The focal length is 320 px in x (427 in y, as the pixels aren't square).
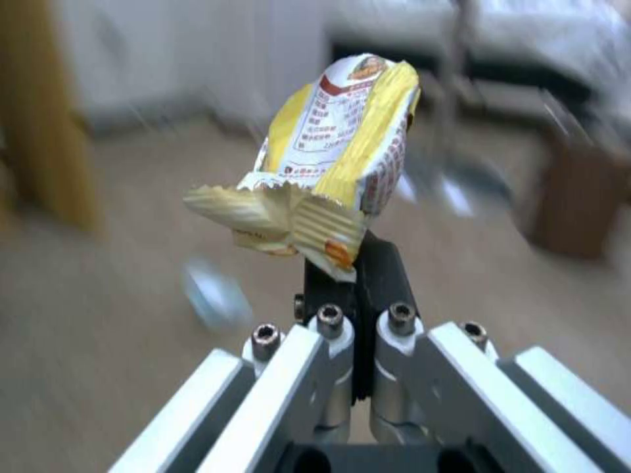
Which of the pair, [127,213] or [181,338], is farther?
[127,213]

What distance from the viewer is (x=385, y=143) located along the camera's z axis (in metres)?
0.12

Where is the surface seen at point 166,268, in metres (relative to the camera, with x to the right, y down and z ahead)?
(-0.357, 0.057, 0.759)

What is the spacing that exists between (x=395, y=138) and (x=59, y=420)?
562 millimetres

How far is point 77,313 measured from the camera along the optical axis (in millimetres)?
621

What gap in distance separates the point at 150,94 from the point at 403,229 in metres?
1.28

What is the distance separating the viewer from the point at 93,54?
1.28 meters

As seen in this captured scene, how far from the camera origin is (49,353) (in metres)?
0.54

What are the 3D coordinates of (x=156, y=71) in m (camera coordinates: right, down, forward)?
(-0.763, -0.588, 1.511)

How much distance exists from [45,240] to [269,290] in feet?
1.98

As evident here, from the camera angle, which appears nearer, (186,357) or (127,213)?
(186,357)

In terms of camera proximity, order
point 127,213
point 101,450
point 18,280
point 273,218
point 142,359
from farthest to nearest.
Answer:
point 127,213 → point 18,280 → point 142,359 → point 101,450 → point 273,218

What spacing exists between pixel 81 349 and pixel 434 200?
1.12 meters

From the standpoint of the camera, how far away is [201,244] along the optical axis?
2.813 ft

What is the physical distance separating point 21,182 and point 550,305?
130.4 centimetres

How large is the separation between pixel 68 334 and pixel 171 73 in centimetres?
127.4

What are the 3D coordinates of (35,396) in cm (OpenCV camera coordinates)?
(-42.4, 18.1, 47.8)

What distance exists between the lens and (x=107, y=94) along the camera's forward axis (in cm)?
135.4

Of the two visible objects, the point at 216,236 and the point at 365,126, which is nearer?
the point at 365,126

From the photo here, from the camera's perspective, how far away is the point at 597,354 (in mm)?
625

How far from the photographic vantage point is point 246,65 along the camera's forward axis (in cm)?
137.0

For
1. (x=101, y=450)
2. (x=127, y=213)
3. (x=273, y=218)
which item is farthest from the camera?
(x=127, y=213)

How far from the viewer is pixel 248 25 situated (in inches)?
51.61
